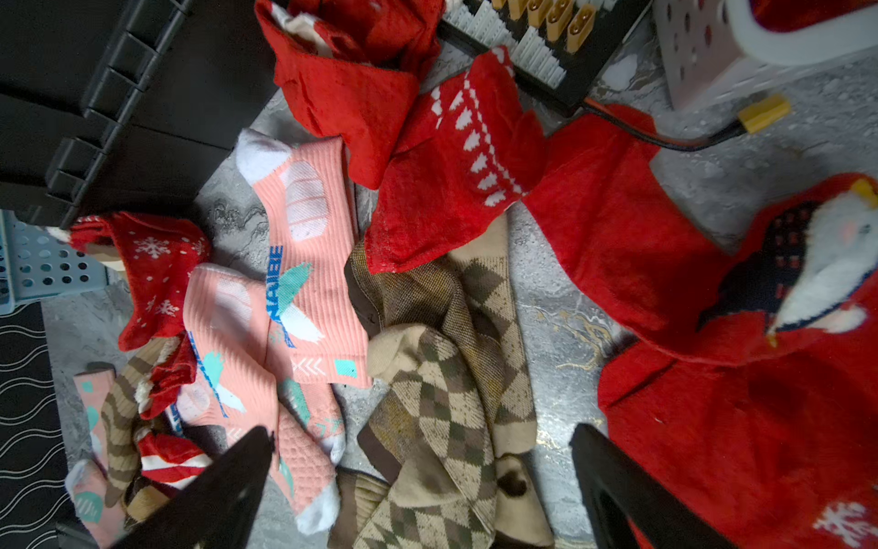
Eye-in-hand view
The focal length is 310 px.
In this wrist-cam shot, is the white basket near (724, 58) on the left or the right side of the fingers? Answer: Right
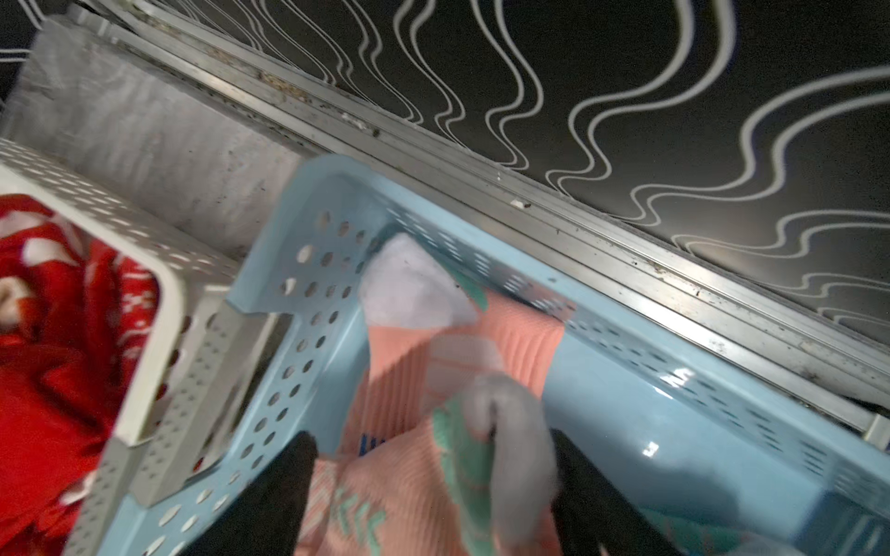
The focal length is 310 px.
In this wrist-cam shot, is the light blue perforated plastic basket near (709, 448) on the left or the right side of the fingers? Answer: Right
